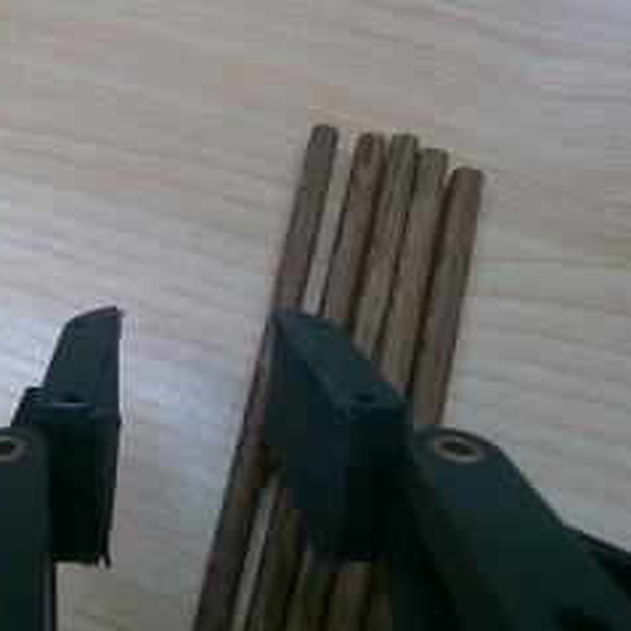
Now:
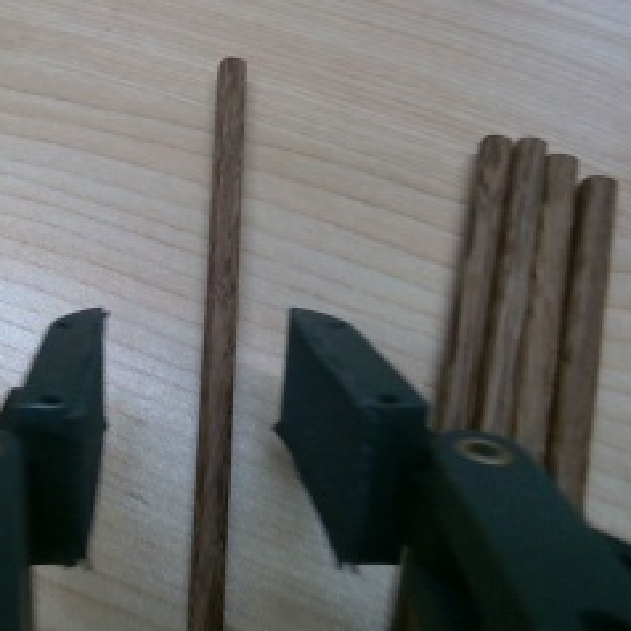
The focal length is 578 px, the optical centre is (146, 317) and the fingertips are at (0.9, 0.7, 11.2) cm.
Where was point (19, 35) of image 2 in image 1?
out of view
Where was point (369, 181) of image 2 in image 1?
[251, 184]
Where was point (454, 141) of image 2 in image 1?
[338, 141]
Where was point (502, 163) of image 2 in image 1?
[373, 159]
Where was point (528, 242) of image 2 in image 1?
[394, 236]
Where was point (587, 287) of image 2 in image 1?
[446, 277]
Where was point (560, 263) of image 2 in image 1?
[423, 255]
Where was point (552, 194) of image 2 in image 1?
[420, 188]
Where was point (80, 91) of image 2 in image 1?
out of view
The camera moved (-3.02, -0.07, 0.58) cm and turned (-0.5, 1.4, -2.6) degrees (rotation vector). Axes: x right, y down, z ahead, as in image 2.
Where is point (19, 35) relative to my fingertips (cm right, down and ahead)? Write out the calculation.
Same point in image 1: out of view, so can't triangulate
Depth by eye ~ 16.9 cm
Right of the camera = (x - centre x) * depth / focal length = (19 - 146) * 16.9 / 578 = -3.7 cm
Down from the camera = (y - centre y) * depth / focal length = (35 - 317) * 16.9 / 578 = -8.2 cm
From the fingertips = (right, down, depth) - fingertips = (-3.7, -8.2, 16.9) - (0.9, 0.7, 11.2) = (-4.6, -8.9, 5.7) cm
Between the fingers? no
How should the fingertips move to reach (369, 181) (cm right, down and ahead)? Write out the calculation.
Same point in image 1: (251, 184)
Lens distortion: small
With the camera's turn undone = (251, 184) rotated by (0.5, -1.4, 2.6) degrees = (243, 184)
Parallax in x = 243 - 369 = -126 px
Pixels from centre = 243 - 146 = 97 px
Depth = (focal length * move right - pixels from centre * move ahead) / parallax = (578 * (-3.02) - 97 * 0.58) / (-126) = (-1745.56 - 56.26) / (-126) = -1801.82 / (-126) = 14.3 cm
Right of the camera = (x - centre x) * depth / focal length = (369 - 146) * 14.3 / 578 = 5.5 cm
Down from the camera = (y - centre y) * depth / focal length = (181 - 317) * 14.3 / 578 = -3.4 cm
From the fingertips = (right, down, depth) - fingertips = (5.5, -3.4, 14.3) - (0.9, 0.7, 11.2) = (4.6, -4.1, 3.1) cm
Between the fingers? no
